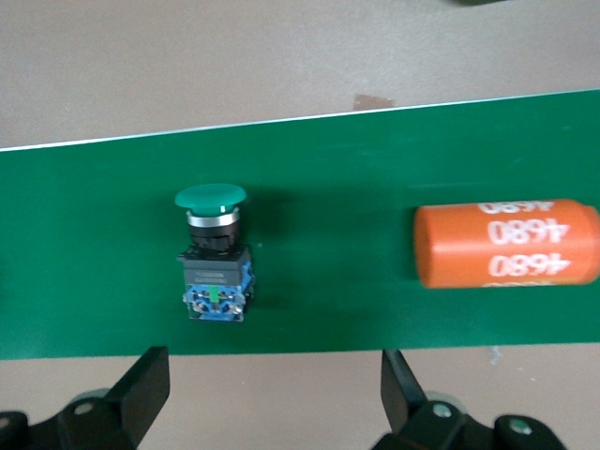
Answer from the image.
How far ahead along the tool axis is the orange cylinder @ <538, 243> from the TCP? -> Close to 1.3 centimetres.
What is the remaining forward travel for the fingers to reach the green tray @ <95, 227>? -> 7.2 centimetres in the pointing direction.
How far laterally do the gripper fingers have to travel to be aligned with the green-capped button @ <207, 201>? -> Estimate: 3.9 centimetres to the left.
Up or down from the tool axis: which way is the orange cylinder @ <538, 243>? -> Move up.
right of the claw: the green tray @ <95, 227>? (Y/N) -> N
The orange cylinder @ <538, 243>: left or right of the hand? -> Right for the orange cylinder @ <538, 243>.
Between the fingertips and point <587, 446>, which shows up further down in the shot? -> In the shot, point <587, 446> appears further down.
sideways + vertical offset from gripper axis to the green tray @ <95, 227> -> You'd move 12.0 centimetres to the left and 5.1 centimetres up.
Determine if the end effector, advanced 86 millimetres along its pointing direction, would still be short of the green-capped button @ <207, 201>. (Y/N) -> N
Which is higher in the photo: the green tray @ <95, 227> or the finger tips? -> In the photo, the green tray @ <95, 227> appears higher than the finger tips.
